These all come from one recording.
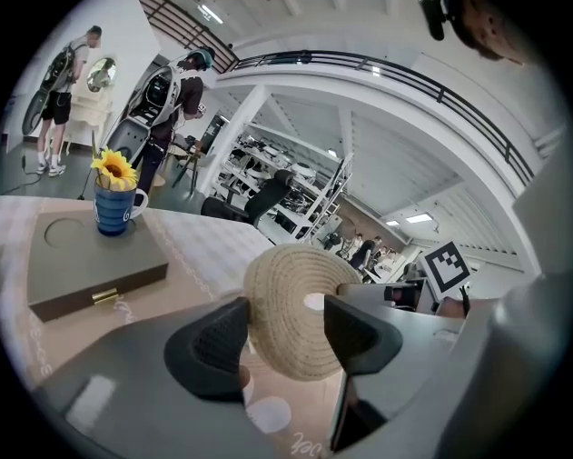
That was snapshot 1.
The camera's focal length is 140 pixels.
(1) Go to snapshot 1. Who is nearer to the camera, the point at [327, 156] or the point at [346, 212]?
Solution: point at [327, 156]
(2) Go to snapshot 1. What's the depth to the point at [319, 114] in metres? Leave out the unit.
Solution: 2.28
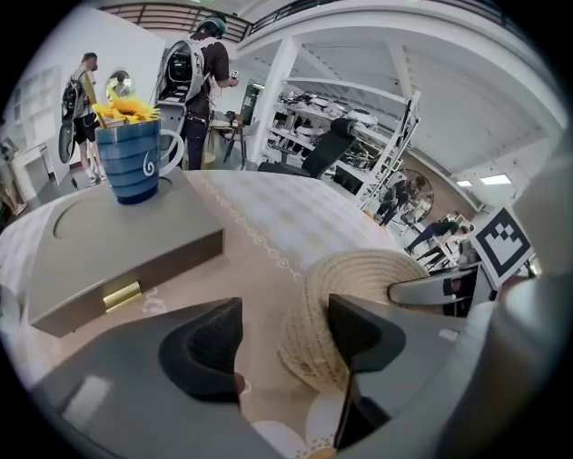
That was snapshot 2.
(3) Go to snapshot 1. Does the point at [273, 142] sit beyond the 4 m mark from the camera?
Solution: No.
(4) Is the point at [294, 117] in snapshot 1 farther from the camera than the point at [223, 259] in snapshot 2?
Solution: Yes.
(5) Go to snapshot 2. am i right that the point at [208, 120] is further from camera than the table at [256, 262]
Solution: Yes.
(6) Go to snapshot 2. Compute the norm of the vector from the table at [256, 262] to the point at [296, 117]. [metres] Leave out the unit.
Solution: 2.93
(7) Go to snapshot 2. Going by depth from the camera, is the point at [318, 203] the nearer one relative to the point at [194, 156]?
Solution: Yes.
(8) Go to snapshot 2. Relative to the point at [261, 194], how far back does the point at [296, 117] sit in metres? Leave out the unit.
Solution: 1.84
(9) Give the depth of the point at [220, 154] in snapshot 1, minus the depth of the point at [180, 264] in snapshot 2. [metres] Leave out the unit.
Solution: 2.03
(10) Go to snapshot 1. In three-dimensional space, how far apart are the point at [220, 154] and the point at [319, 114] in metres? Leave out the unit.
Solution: 2.12
